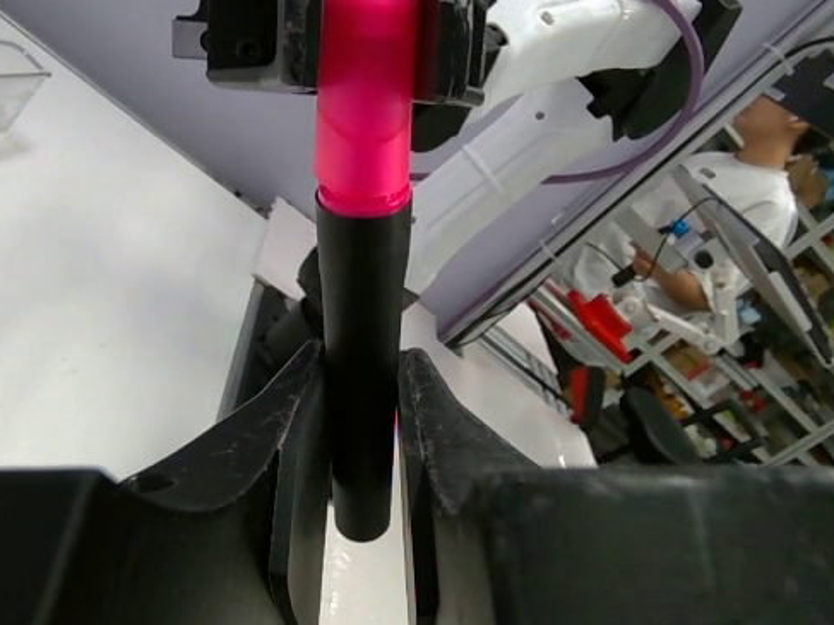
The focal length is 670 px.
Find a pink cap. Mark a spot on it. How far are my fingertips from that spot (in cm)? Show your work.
Where the fingertips would meet: pixel (365, 356), depth ~ 14.9 cm
Pink cap: pixel (370, 21), depth ~ 9.3 cm
Ahead = object depth - fingertip depth = 9.3 - 14.9 = -5.6 cm
Right of the fingertips ~ 0.3 cm
Down from the fingertips ~ -5.3 cm
Distance = sqrt(ahead**2 + right**2 + down**2) = sqrt((-5.6)**2 + 0.3**2 + (-5.3)**2) = 7.7 cm
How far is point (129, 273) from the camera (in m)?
0.531
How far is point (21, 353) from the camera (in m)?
0.405
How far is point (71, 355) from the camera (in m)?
0.433
